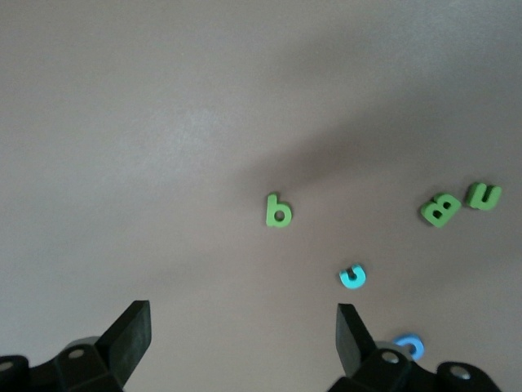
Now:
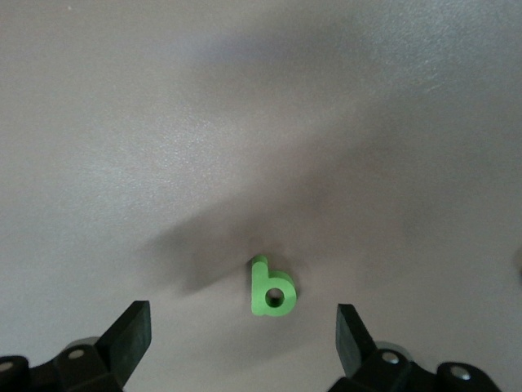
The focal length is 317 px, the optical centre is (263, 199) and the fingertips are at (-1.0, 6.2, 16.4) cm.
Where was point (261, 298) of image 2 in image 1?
[271, 216]
